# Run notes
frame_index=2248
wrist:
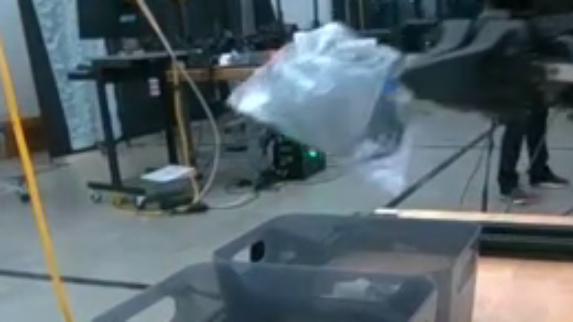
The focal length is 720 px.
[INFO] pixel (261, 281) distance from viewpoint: 0.5 m
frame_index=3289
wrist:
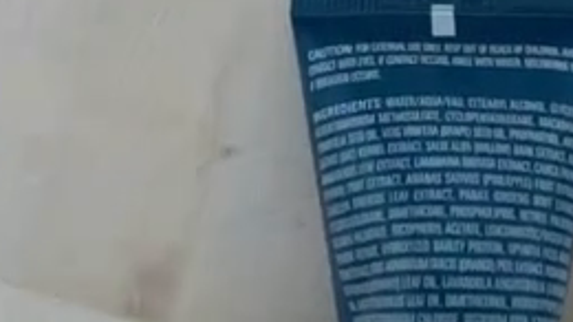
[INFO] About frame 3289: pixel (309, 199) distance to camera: 0.1 m
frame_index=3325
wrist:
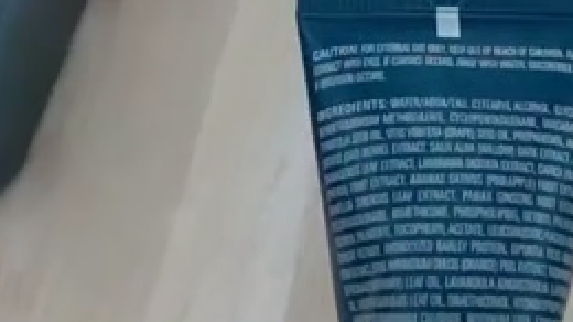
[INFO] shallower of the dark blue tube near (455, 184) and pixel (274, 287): the dark blue tube near (455, 184)
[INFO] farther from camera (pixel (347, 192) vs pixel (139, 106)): pixel (139, 106)
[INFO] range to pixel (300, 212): 0.3 m
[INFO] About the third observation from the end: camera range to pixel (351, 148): 0.4 m
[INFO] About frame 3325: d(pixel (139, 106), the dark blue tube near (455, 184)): 0.2 m
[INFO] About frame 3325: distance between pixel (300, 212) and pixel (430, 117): 0.2 m
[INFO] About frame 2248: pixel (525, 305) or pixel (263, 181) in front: pixel (525, 305)
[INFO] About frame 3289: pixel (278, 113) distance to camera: 0.1 m
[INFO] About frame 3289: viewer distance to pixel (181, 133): 0.1 m
